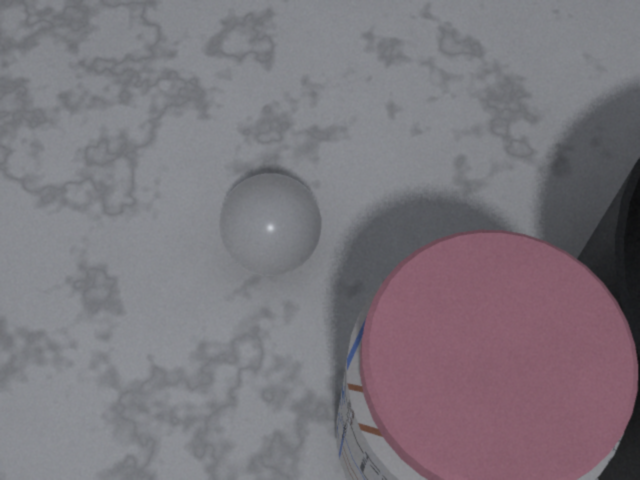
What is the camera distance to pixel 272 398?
37.8 centimetres

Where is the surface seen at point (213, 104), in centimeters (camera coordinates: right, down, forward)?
(-5.0, -6.4, 43.6)

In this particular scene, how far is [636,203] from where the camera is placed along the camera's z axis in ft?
1.294

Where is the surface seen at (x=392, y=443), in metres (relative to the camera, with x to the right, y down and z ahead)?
(0.021, 0.059, 0.268)

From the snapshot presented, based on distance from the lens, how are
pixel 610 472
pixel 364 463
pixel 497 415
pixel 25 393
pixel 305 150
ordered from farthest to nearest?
1. pixel 305 150
2. pixel 25 393
3. pixel 610 472
4. pixel 364 463
5. pixel 497 415

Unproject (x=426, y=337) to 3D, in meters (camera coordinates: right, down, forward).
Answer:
(0.031, 0.029, 0.273)

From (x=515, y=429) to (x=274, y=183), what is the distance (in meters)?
0.153

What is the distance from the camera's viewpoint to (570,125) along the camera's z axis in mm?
435

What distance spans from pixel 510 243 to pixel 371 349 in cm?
5.6

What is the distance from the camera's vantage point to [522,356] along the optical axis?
0.272 meters

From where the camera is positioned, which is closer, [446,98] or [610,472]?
[610,472]

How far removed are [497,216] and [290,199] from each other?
102 mm

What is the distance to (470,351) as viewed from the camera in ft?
0.892

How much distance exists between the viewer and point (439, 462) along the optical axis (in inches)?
10.16

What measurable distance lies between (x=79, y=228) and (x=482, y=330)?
0.206m

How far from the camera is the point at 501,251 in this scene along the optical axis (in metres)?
0.285

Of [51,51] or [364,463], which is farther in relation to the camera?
[51,51]

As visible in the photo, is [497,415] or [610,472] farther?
[610,472]

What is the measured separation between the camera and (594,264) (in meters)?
0.330

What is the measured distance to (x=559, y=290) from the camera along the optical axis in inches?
11.04

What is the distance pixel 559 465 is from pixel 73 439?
199 mm

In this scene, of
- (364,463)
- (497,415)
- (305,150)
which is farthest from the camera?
(305,150)

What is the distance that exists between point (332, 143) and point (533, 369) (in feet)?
0.614
